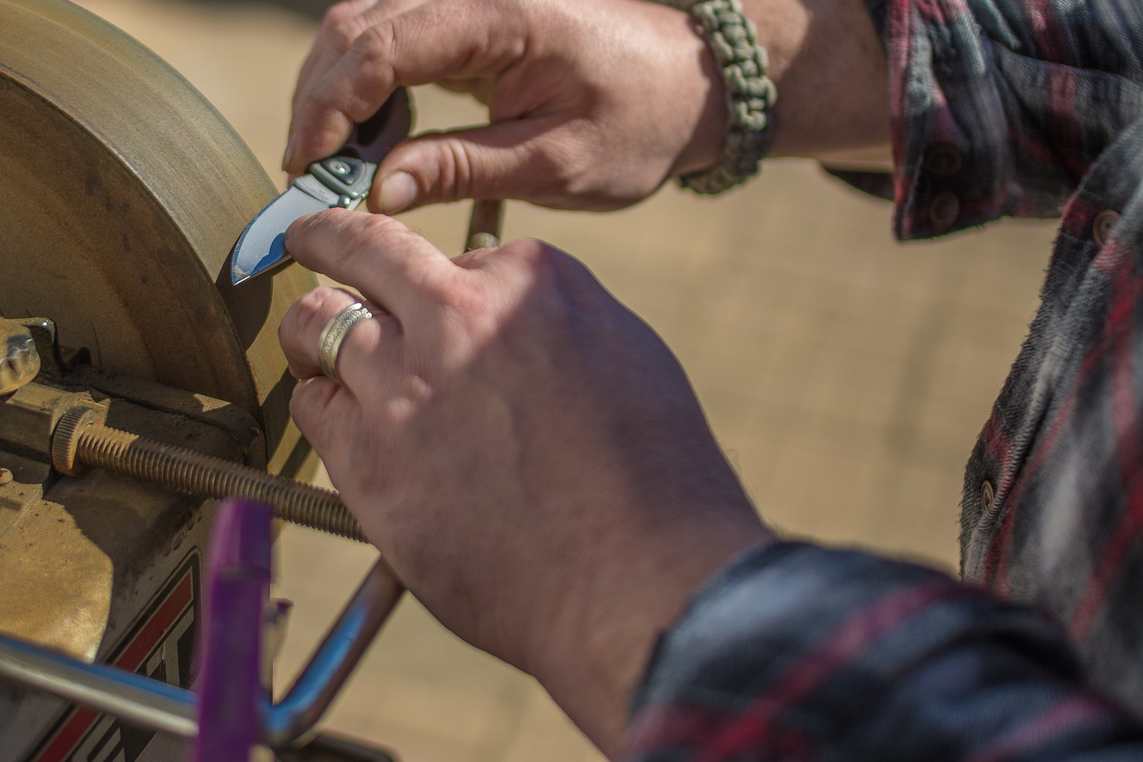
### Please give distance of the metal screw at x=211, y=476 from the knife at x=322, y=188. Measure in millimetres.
The distance is about 131 millimetres.

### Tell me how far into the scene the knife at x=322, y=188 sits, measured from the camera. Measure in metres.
About 0.677 metres.

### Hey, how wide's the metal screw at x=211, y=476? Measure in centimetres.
1.2 centimetres, roughly.

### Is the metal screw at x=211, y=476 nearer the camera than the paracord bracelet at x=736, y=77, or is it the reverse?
The nearer one is the metal screw.

